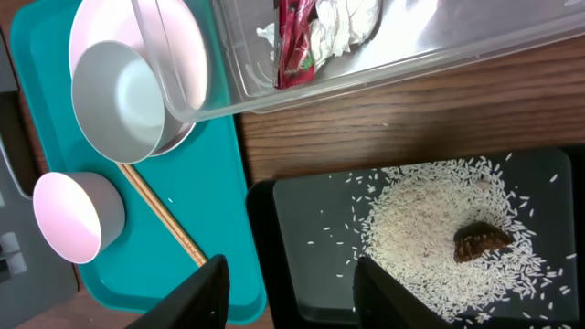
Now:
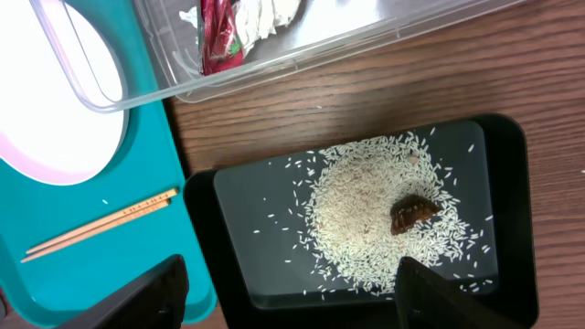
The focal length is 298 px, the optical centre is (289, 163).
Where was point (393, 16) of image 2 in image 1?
[475, 38]
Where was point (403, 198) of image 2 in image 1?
[469, 225]
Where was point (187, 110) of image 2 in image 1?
[254, 119]
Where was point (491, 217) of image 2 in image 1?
[573, 255]
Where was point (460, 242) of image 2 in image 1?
[533, 279]
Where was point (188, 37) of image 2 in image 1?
[260, 51]
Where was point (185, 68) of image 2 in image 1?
[255, 81]
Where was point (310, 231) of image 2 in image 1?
[365, 248]
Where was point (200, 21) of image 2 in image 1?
[278, 37]
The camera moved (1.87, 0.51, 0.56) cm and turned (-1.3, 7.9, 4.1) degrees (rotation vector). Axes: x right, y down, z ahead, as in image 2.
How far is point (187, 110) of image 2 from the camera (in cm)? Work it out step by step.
Match in image 1: (254, 119)
Lens distortion: small
With the camera's turn undone = (254, 119) rotated by (1.3, -7.9, -4.1) degrees = (208, 115)
Disparity in x = 208 - 187 = 21 px
Pixels from centre = 208 - 289 = -81 px
Depth = (focal length × move right - pixels from centre × move ahead) / disparity = (298 × 1.87 - (-81) × 0.56) / 21 = (557.26 - (-45.36)) / 21 = 602.62 / 21 = 28.7 cm
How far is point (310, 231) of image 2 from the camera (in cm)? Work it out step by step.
Match in image 1: (365, 248)
Lens distortion: small
With the camera's turn undone = (365, 248) rotated by (1.3, -7.9, -4.1) degrees = (328, 235)
Disparity in x = 328 - 310 = 18 px
Pixels from centre = 328 - 289 = 39 px
Depth = (focal length × move right - pixels from centre × move ahead) / disparity = (298 × 1.87 - 39 × 0.56) / 18 = (557.26 - 21.84) / 18 = 535.42 / 18 = 29.7 cm
